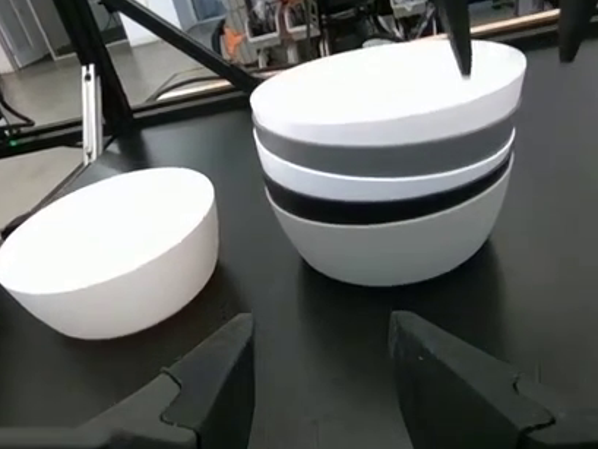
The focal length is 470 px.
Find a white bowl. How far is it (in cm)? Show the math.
Location: (123, 283)
Edges: (15, 297), (215, 218)
Apparent size = sqrt((215 - 15)**2 + (297 - 218)**2) = 215 px
Real size ~ 12.9 cm
Depth = focal length * real size / apparent size = 470 * 12.9 / 215 = 28.2 cm
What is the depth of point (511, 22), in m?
0.653
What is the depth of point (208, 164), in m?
0.534
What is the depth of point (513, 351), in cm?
23.6
